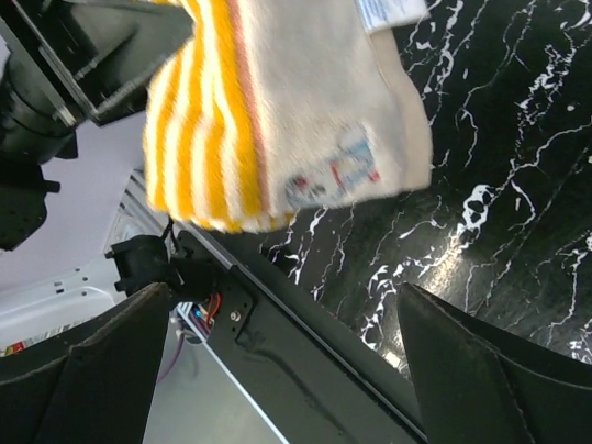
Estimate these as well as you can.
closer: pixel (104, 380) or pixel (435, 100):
pixel (104, 380)
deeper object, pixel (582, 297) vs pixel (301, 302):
pixel (301, 302)
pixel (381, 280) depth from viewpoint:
18.1 in
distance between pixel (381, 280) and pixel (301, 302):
4.6 in
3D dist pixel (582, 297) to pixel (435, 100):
9.0 in
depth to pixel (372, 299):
18.3 in
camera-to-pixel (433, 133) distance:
17.5 in
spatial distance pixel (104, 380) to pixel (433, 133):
16.3 in
